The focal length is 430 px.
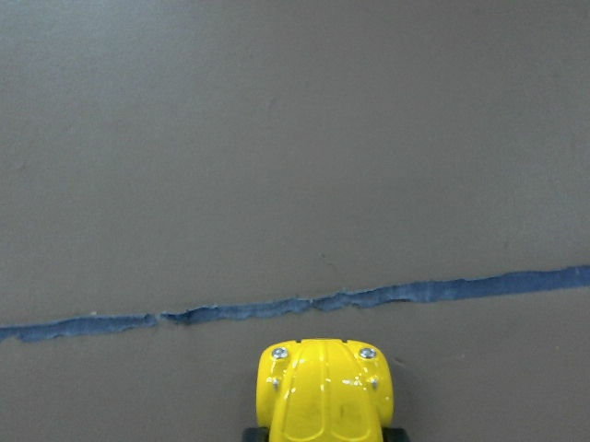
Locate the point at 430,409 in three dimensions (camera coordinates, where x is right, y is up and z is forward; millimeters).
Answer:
(55, -75, 174)

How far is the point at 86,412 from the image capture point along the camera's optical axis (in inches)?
6.69

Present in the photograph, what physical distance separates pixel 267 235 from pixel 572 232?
0.14 meters

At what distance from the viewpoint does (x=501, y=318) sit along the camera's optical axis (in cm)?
18.7

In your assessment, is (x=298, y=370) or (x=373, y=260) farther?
(x=373, y=260)

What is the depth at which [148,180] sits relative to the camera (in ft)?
0.68

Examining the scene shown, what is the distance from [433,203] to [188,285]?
0.12 m

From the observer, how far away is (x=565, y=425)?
172 millimetres

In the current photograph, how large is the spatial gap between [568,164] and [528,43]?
0.253 feet

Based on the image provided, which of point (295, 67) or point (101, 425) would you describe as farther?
point (295, 67)

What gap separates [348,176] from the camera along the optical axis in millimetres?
210

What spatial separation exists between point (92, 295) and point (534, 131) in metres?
0.23

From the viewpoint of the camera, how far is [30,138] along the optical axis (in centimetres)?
21.3

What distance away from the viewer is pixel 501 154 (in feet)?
0.71

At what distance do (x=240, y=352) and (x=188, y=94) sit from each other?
13.4 centimetres

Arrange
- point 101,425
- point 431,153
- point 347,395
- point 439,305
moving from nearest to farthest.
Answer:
point 347,395 < point 101,425 < point 439,305 < point 431,153

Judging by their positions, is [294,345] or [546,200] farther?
[546,200]

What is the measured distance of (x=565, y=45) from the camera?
0.24 metres

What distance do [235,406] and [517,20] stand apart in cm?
25.6

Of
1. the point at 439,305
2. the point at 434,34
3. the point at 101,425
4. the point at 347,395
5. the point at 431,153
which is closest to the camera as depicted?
the point at 347,395

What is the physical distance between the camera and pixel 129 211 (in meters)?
0.20

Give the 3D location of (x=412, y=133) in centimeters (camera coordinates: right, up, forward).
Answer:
(6.0, 4.6, 21.9)

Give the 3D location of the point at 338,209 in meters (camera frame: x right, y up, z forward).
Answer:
(0.021, 0.007, 0.203)
